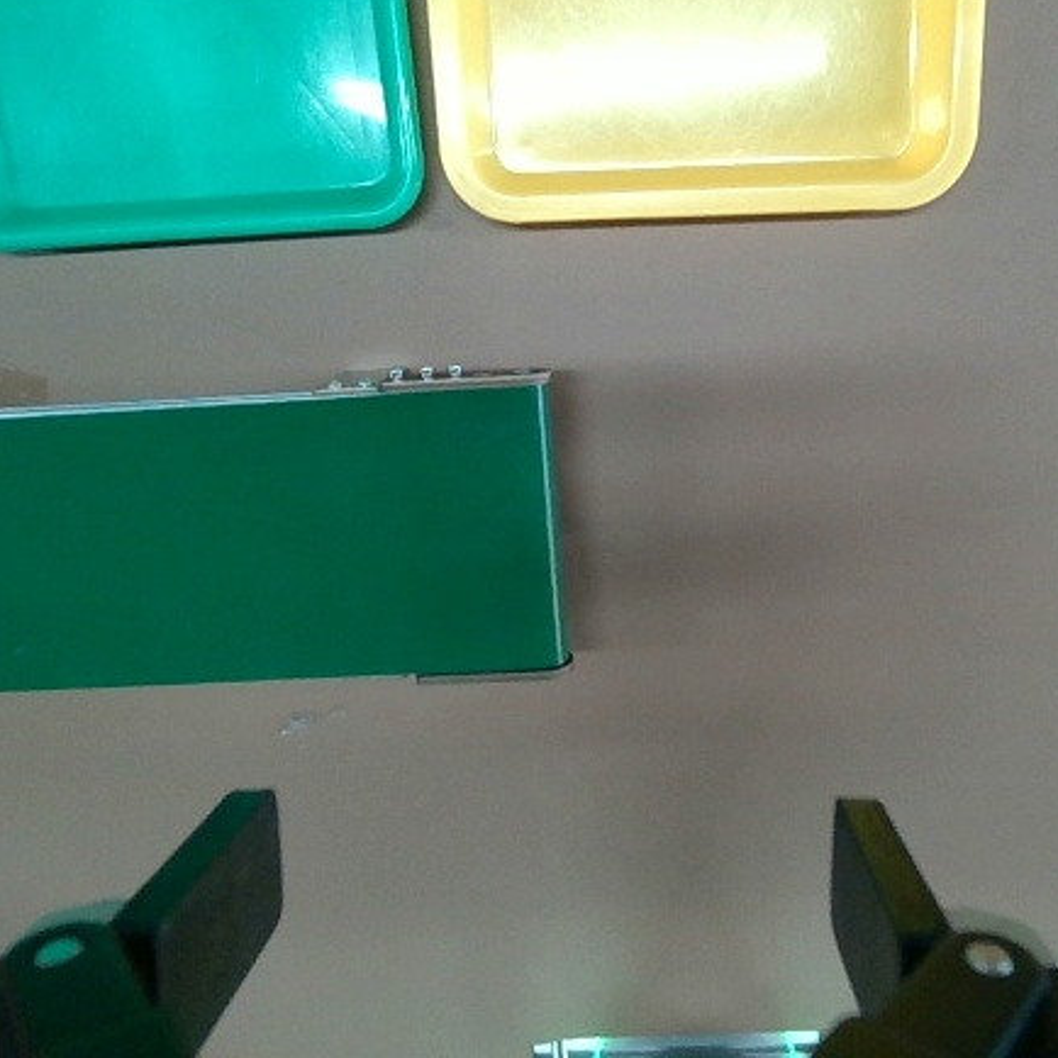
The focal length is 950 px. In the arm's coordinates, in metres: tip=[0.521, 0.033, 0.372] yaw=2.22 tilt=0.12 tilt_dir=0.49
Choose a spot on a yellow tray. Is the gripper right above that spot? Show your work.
Yellow tray: at (656, 52)
Spot straight below the gripper: (615, 425)
Offset right in the image ≈ 0.023 m
Offset up in the image ≈ 0.194 m
Image right, in the arm's axes = (cos(yaw), sin(yaw)) = (cos(2.22), sin(2.22)) = (-0.605, 0.797)
Image up, in the arm's axes = (-sin(yaw), cos(yaw)) = (-0.797, -0.605)
Move = offset right × image right + offset up × image up = 0.023 × (-0.605, 0.797) + 0.194 × (-0.797, -0.605) = (-0.169, -0.099) m
Goal = tip + move = (0.521, 0.033) + (-0.169, -0.099) = (0.352, -0.066) m
Distance to move = √((-0.169)² + (-0.099)²) = 0.196 m
Lined up (within 0.02 m)? 0.196 ≥ 0.02, so no
